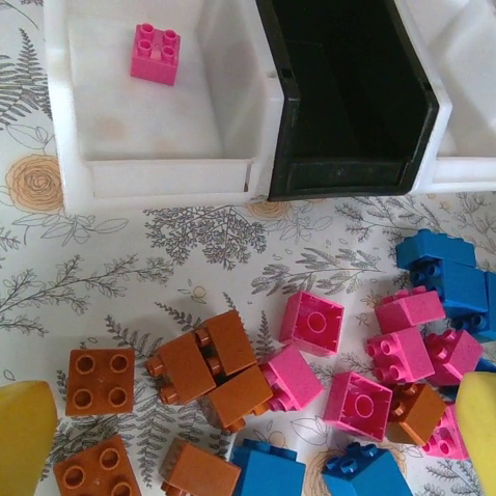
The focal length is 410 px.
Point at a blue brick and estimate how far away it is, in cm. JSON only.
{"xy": [272, 472], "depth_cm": 20.1}
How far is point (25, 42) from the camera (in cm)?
27.5
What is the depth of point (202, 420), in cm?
22.9
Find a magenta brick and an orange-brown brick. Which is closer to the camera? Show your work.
Magenta brick: pixel (358, 404), depth ≈ 24.7 cm
Orange-brown brick: pixel (100, 389), depth ≈ 19.8 cm
Depths: 19.8 < 24.7
Answer: orange-brown brick
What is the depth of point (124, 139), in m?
0.27
